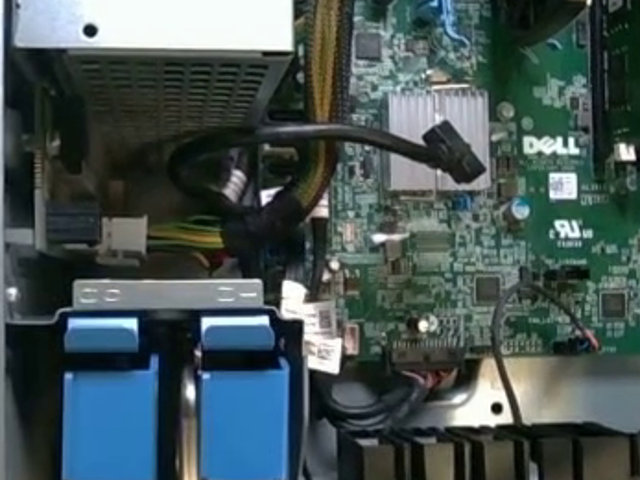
The vector from pixel (x=581, y=432) to the disk at (x=111, y=427) has a length of 7 inches.
From the lens, the disk at (x=111, y=427) is about 6 inches away.
In the real scene, pixel (x=526, y=133) and pixel (x=550, y=74) are separated by 1 inch, point to point.
The depth of pixel (x=511, y=47) is 14 inches.
Ranking pixel (x=550, y=74) and pixel (x=581, y=432) by depth, the farther comes out as pixel (x=550, y=74).
Pixel (x=509, y=311) and pixel (x=511, y=47) sit about 5 inches from each other.
In this image, the depth of pixel (x=509, y=311) is roughly 13 inches.
